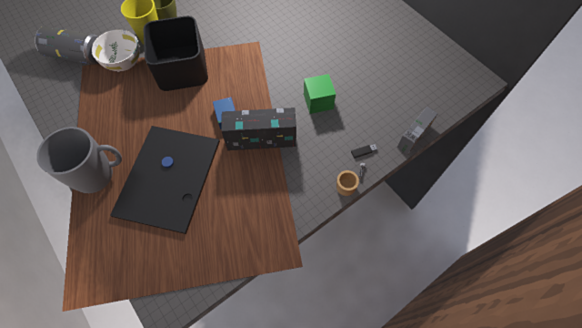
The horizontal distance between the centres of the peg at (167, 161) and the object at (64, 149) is 148 mm.
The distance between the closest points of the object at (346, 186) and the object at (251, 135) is 109 mm.
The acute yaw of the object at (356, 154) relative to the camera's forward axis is 70 deg.
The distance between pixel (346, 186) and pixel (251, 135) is 205 mm.
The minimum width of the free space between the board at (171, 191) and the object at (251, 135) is 15 mm.
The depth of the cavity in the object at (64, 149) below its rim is 101 mm.
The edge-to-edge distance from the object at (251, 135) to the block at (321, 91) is 49 mm.
